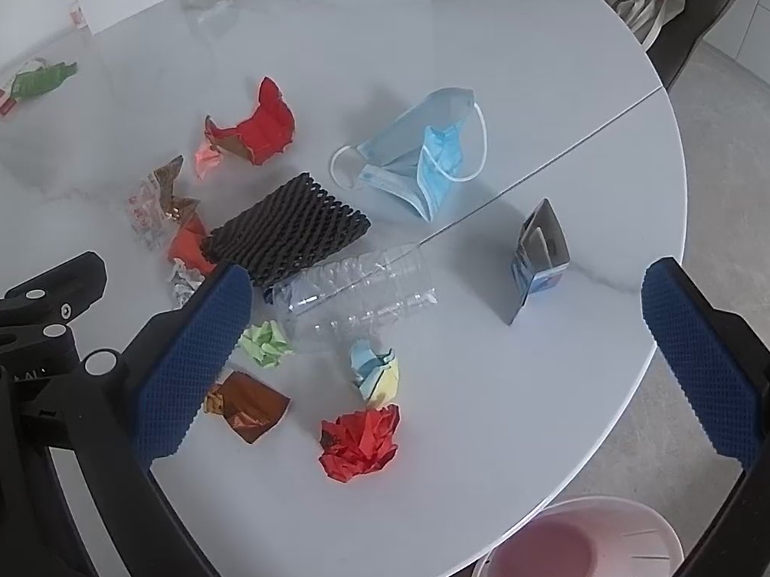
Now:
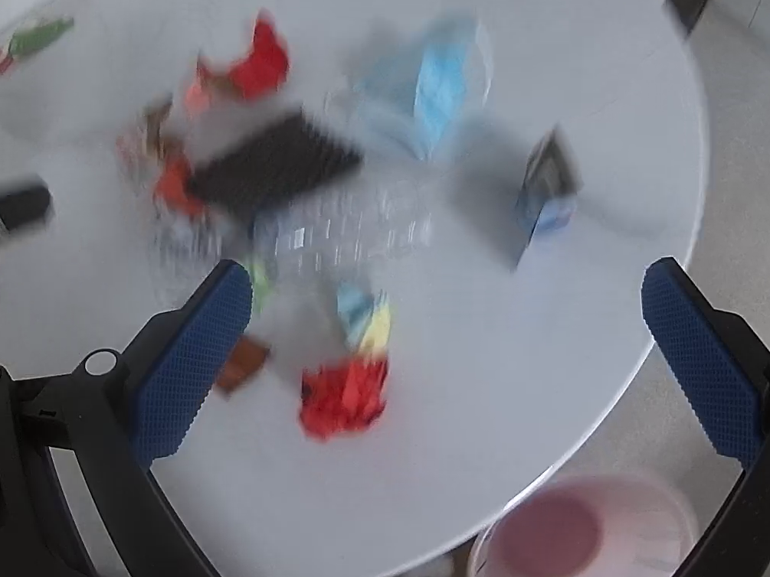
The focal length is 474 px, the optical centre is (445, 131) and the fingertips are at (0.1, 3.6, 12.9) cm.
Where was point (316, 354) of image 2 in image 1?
[333, 406]
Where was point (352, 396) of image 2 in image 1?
[368, 443]
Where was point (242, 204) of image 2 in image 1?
[257, 266]
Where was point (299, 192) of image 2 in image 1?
[311, 254]
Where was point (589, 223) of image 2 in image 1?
[578, 279]
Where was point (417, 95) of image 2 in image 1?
[420, 160]
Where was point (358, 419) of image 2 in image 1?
[373, 463]
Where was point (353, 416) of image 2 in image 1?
[369, 460]
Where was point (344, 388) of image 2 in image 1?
[361, 436]
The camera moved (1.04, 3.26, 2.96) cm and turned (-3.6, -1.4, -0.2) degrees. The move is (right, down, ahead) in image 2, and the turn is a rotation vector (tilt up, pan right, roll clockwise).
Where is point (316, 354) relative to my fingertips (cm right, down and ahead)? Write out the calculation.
Same point in image 1: (333, 406)
Lens distortion: too large to triangulate
Depth ~ 29.8 cm
Right of the camera ~ -9.1 cm
Down from the camera ~ 15.8 cm
Offset = (right, down, depth) - fingertips = (-9.1, 15.8, 29.8) - (0.1, 3.6, 12.9) = (-9.2, 12.2, 16.9) cm
Between the fingers? no
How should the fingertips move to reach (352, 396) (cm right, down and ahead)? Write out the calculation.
Same point in image 1: (368, 443)
Lens distortion: too large to triangulate
Depth ~ 24.8 cm
Right of the camera ~ -5.6 cm
Down from the camera ~ 16.0 cm
Offset = (right, down, depth) - fingertips = (-5.6, 16.0, 24.8) - (0.1, 3.6, 12.9) = (-5.7, 12.4, 11.9) cm
Between the fingers? no
